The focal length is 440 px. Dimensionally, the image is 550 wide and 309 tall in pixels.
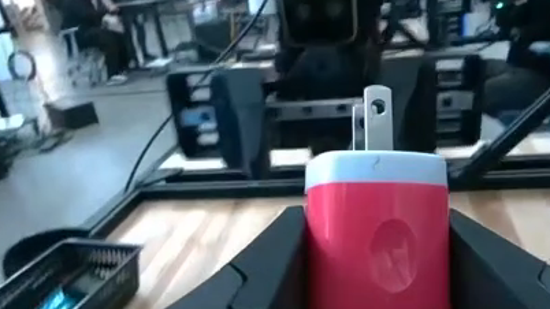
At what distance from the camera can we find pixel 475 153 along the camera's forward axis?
611 millimetres

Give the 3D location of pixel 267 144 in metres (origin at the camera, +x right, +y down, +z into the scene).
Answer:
(-0.003, -0.006, 0.260)

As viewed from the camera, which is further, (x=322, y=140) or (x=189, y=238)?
(x=189, y=238)

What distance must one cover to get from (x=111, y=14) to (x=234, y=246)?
479.4 cm

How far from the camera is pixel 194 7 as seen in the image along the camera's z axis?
16.336 feet

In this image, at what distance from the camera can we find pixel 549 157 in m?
0.614

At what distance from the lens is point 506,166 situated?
62.3 centimetres

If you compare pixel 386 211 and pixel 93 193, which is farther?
pixel 93 193

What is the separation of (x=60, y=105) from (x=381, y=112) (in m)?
4.475

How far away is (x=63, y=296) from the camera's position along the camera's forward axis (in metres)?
0.512

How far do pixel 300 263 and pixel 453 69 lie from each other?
19.8 centimetres

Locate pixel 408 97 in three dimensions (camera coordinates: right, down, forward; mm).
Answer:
(74, -32, 240)

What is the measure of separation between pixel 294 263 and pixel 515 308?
0.122ft

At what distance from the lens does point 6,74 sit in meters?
4.095

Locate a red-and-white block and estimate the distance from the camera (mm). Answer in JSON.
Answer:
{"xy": [378, 249], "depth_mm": 85}

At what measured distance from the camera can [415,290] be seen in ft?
0.275

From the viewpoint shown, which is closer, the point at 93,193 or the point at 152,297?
the point at 152,297

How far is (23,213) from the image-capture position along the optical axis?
2.853 m
